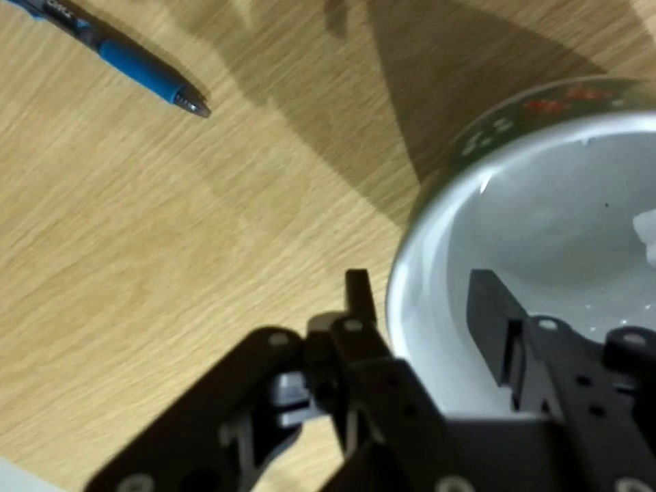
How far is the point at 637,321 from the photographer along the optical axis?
8.17 inches

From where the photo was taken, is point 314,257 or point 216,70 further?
point 314,257

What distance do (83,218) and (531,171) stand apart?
23.5cm

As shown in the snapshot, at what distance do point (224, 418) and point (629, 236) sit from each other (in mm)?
185

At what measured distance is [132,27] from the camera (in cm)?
22.2

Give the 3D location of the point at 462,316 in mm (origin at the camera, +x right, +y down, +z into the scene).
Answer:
(54, 28, 202)

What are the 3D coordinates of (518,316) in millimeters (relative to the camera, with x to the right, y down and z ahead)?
(51, 19, 134)

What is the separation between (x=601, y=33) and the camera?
0.583ft

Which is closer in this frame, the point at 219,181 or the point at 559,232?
the point at 559,232

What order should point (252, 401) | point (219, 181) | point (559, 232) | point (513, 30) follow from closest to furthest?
point (252, 401), point (513, 30), point (559, 232), point (219, 181)

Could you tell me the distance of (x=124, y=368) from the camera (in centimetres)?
33.4

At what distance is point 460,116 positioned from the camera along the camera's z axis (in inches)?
8.00

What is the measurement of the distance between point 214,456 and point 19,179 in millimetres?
259

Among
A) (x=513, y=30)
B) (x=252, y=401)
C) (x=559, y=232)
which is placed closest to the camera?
(x=252, y=401)

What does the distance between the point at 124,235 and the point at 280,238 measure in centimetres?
9.3

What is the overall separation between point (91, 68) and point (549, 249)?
0.224 meters

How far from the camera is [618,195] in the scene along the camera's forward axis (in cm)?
19.9

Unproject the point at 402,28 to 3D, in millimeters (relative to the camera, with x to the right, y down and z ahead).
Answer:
(29, -84, 194)

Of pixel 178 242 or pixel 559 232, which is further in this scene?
pixel 178 242

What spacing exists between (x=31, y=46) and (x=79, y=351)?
0.642 ft

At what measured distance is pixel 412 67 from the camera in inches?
7.85

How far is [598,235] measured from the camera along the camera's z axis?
208 millimetres

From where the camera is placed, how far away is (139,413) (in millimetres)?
352
